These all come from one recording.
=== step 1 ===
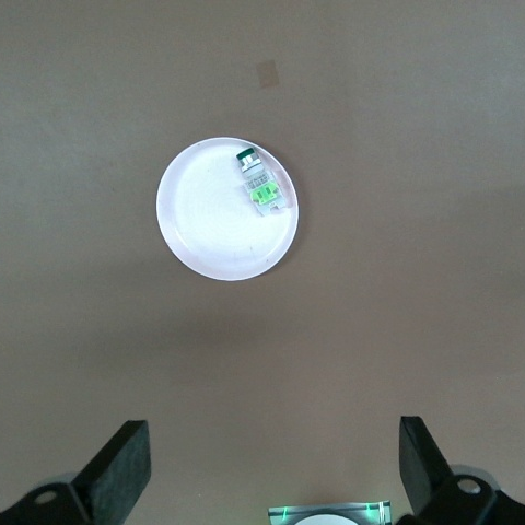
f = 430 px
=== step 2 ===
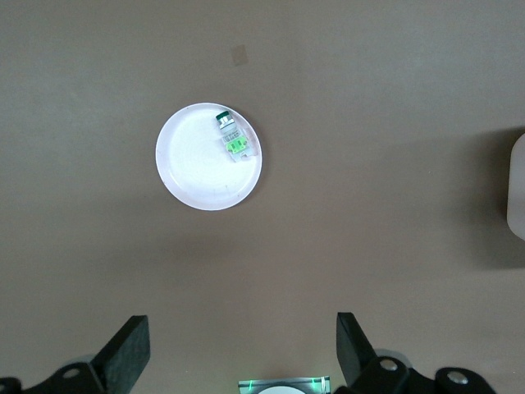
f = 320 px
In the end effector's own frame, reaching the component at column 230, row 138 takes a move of 0.048 metres to the left, 0.131 metres up and 0.373 metres forward.
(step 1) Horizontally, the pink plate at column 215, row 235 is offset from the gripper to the left.
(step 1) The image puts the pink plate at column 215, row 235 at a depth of 0.571 metres.
